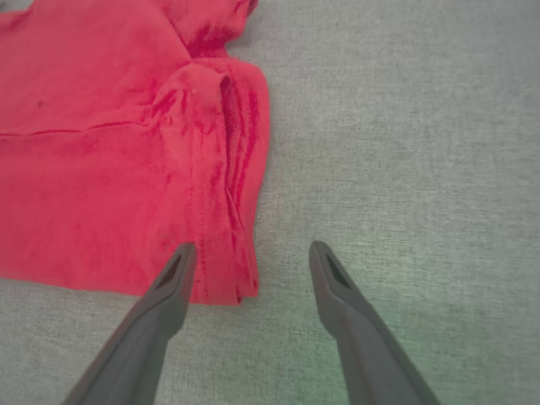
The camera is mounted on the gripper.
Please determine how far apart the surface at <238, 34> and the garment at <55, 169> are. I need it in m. 0.130 metres
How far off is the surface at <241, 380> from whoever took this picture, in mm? 122 millimetres
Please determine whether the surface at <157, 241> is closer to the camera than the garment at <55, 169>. Yes
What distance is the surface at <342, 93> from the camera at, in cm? 15.7 centimetres
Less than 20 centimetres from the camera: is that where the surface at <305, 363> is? Yes
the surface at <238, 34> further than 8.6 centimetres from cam Yes
